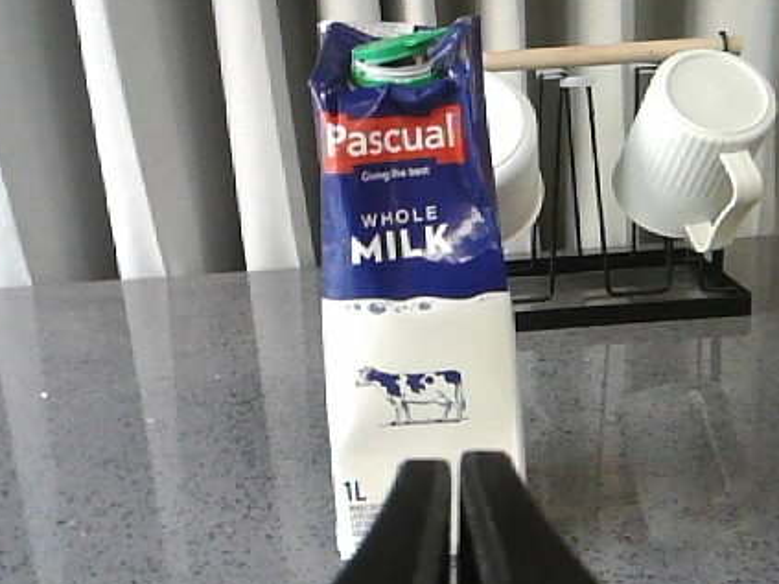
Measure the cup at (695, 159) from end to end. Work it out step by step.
Actual size ≈ 11.7 cm
Endpoints: (663, 234), (740, 59)
Apparent size = √((740 - 663)² + (234 - 59)²) = 191 px
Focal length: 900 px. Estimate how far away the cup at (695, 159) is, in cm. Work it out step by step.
Depth = focal length × actual size / apparent size = 900 × 11.7 / 191 = 55.1 cm
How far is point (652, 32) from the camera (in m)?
0.754
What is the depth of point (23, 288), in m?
0.783
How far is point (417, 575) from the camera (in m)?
0.084
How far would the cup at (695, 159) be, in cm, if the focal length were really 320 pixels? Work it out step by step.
Depth = focal length × actual size / apparent size = 320 × 11.7 / 191 = 19.6 cm
